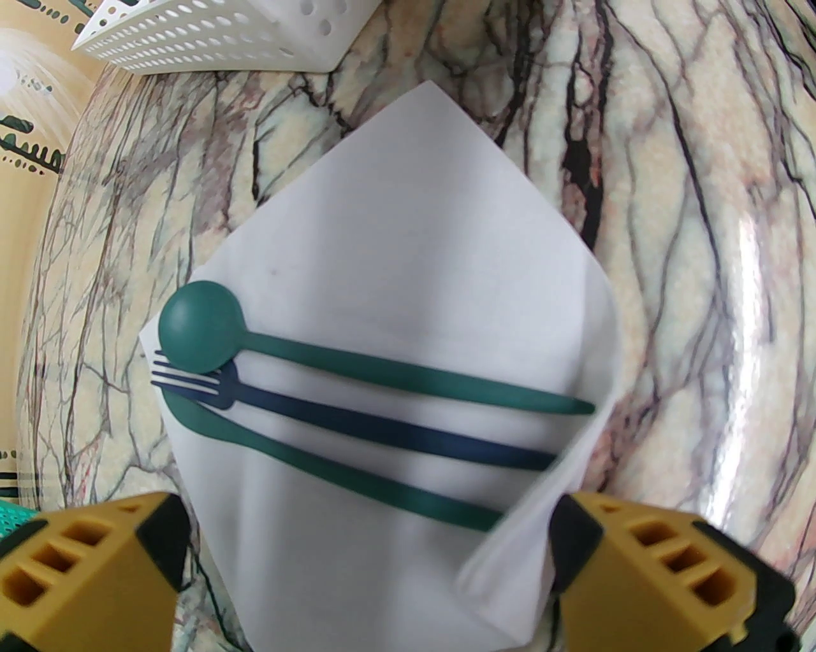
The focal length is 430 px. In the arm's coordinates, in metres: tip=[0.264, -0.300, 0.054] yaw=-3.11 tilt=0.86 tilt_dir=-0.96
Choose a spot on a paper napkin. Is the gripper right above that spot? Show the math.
Paper napkin: pixel (408, 254)
Where the gripper would land: (420, 480)
Gap right in the picture ≈ -0.002 m
Gap up in the picture ≈ 0.075 m
Picture right, in the arm's axes = (cos(yaw), sin(yaw)) = (cos(-3.11), sin(-3.11)) = (-1.000, -0.032)
Picture up, in the arm's axes = (-sin(yaw), cos(yaw)) = (0.032, -1.000)
Move = gap right × picture right + gap up × picture up = -0.002 × (-1.000, -0.032) + 0.075 × (0.032, -1.000) = (0.004, -0.075) m
Target = tip + move = (0.264, -0.300) + (0.004, -0.075) = (0.268, -0.375) m
Length of the move = √(0.004² + (-0.075)²) = 0.075 m
Lined up (within 0.02 m)? 0.075 ≥ 0.02, so no
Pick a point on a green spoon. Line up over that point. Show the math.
Green spoon: pixel (200, 335)
Where the gripper would land: (420, 480)
Gap right in the picture ≈ -0.085 m
Gap up in the picture ≈ 0.052 m
Picture right, in the arm's axes = (cos(yaw), sin(yaw)) = (cos(-3.11), sin(-3.11)) = (-1.000, -0.032)
Picture up, in the arm's axes = (-sin(yaw), cos(yaw)) = (0.032, -1.000)
Move = gap right × picture right + gap up × picture up = -0.085 × (-1.000, -0.032) + 0.052 × (0.032, -1.000) = (0.087, -0.049) m
Target = tip + move = (0.264, -0.300) + (0.087, -0.049) = (0.351, -0.349) m
Length of the move = √(0.087² + (-0.049)²) = 0.100 m
Lined up to begin with (within 0.02 m)? 0.100 ≥ 0.02, so no
